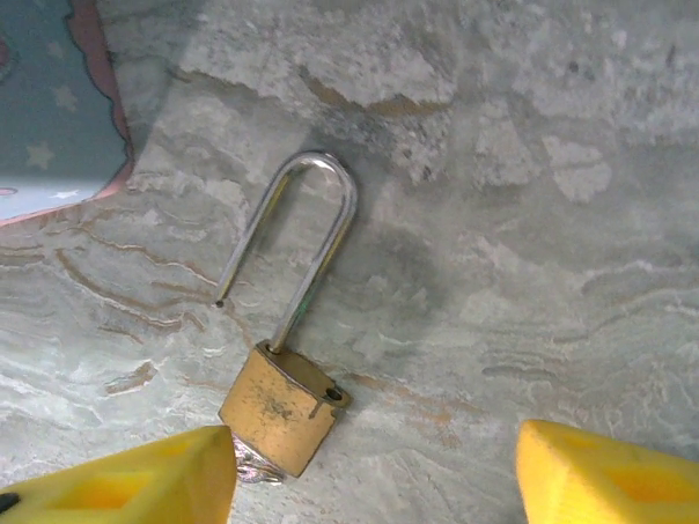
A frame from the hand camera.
### To get my fingers lined up with the brass padlock at x=281, y=407, which way and how far do I move sideways (centimetres)?
2.5 to the left

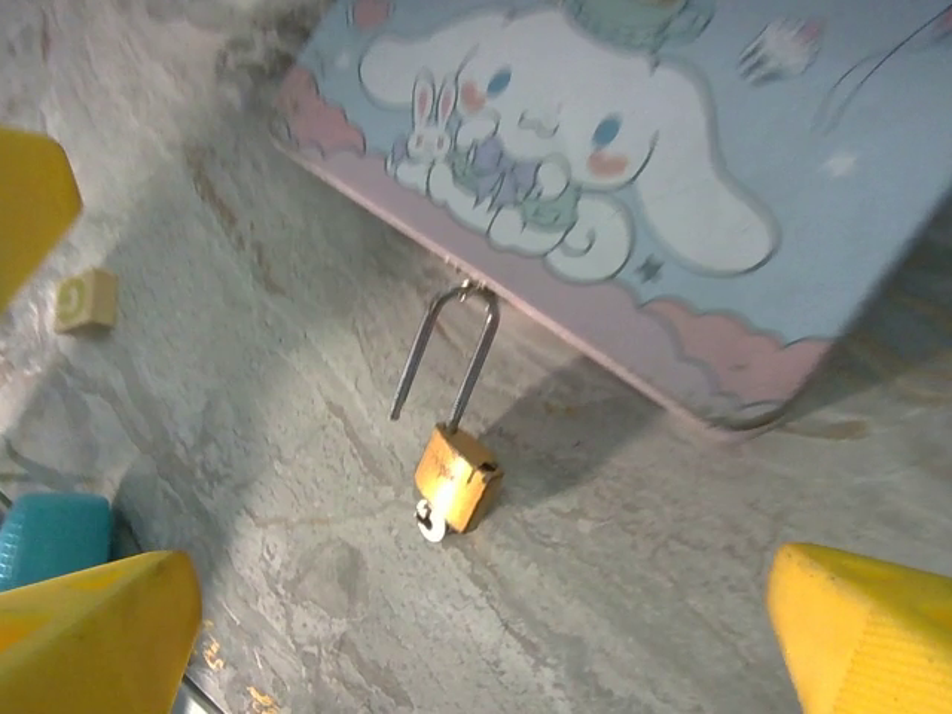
### To get my fingers lined up with the padlock at x=457, y=479, which way and how far do I move sideways (centimetres)?
0.8 to the left

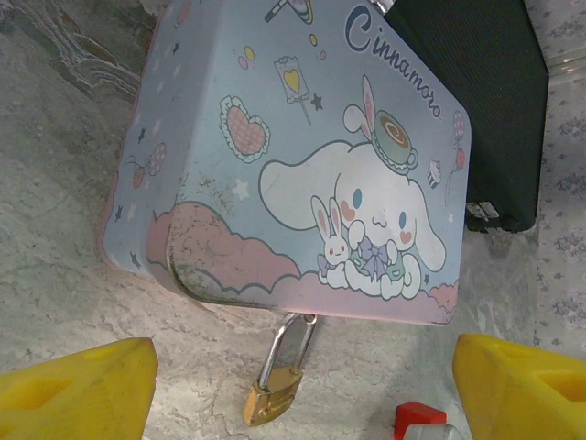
### To get my fingers lined up with the padlock at x=271, y=396, which way and how far do I move sideways (centimetres)?
1.5 to the left

